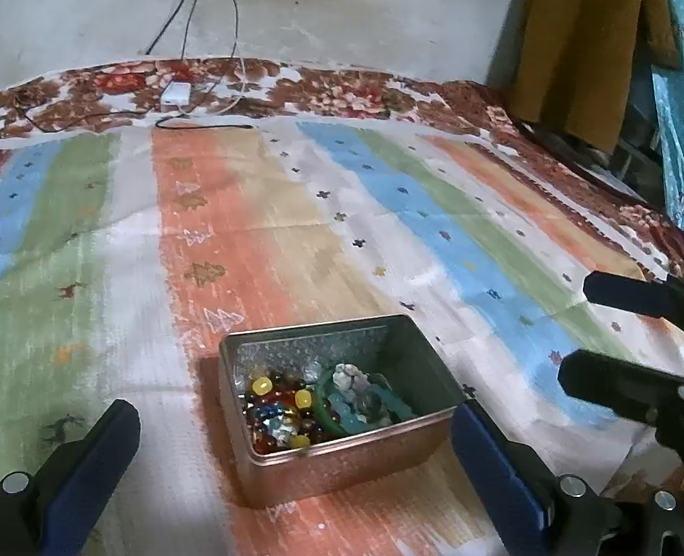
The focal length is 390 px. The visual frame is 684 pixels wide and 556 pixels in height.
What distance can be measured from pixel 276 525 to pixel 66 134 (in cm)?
78.7

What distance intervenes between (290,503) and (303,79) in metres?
1.05

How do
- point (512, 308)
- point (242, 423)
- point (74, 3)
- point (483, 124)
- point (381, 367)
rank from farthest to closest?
1. point (483, 124)
2. point (74, 3)
3. point (512, 308)
4. point (381, 367)
5. point (242, 423)

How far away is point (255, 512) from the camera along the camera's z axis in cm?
20.3

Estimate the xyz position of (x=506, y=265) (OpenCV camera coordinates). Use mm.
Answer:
(239, -20, 525)

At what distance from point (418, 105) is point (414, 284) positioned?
34.23 inches

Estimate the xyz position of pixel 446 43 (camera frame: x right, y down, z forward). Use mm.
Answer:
(409, -861, 1199)

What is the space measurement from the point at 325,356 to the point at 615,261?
693 millimetres

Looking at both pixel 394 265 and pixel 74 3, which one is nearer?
pixel 394 265

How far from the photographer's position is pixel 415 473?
0.25 meters

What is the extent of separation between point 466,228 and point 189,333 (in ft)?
1.43

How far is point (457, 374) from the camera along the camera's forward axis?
33.3cm

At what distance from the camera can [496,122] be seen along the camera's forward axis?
1.18 meters

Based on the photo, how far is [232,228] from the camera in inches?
17.46

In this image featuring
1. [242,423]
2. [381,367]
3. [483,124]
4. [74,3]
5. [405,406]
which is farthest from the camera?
[483,124]

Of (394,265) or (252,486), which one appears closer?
(252,486)

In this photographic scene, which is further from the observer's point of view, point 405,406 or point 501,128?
point 501,128

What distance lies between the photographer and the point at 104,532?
0.16 metres

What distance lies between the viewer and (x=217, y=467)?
0.22m

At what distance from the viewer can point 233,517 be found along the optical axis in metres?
0.20

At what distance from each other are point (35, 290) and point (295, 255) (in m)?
0.28

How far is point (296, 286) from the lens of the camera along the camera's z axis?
38.8 centimetres

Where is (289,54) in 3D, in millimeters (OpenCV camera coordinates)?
(-139, -686, 1033)
